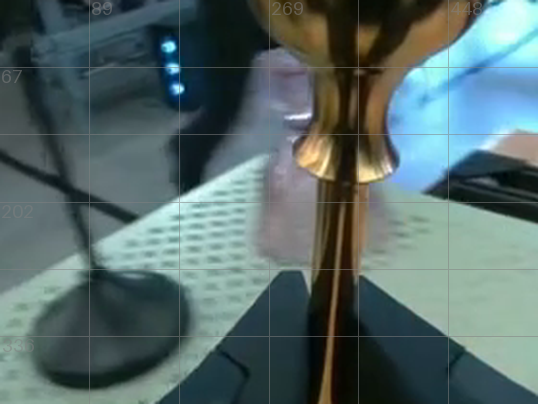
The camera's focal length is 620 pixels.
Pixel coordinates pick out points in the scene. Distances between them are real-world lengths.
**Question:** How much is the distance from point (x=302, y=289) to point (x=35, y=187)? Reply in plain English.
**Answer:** Measured in 3D, the distance from point (x=302, y=289) to point (x=35, y=187) is 297.4 centimetres.

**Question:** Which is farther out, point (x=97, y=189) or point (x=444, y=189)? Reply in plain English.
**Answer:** Of the pair point (x=97, y=189) and point (x=444, y=189), the one farther out is point (x=97, y=189).

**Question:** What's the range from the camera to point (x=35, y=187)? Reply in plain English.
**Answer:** The estimated depth of point (x=35, y=187) from the camera is 286.5 centimetres.

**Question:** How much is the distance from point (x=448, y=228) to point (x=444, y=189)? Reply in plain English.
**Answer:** The straight-line distance between point (x=448, y=228) and point (x=444, y=189) is 34.1 centimetres.

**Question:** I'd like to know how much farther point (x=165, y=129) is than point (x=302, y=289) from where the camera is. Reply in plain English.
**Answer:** The range offset of point (x=165, y=129) beyond point (x=302, y=289) is 315.3 centimetres.

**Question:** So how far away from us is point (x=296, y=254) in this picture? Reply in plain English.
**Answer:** Point (x=296, y=254) is at a depth of 29.7 centimetres.

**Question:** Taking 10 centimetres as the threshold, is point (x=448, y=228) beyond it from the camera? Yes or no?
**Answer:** Yes

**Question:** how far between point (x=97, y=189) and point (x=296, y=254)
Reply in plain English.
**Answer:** Going straight from point (x=97, y=189) to point (x=296, y=254) covers 256.7 centimetres.

